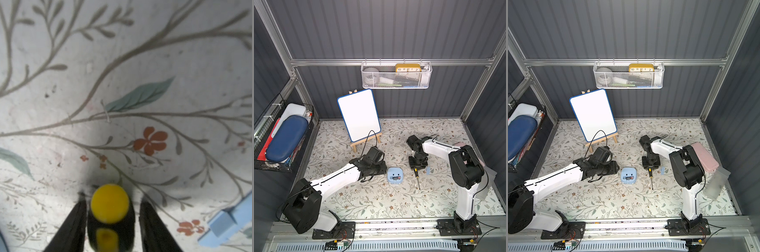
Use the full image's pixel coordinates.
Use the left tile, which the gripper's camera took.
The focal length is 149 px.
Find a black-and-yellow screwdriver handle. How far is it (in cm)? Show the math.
Position in the image: (109, 203)
Endpoints: (87, 221), (134, 223)
Span in pixels = √((134 − 87)² + (223 − 221)²) = 47 px
True span ≈ 2.5 cm
Distance = focal length × true span ÷ span in pixels = 149 × 2.5 ÷ 47 = 7.9 cm
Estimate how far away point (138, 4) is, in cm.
4.9
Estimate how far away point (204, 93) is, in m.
0.06
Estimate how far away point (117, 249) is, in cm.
7.5
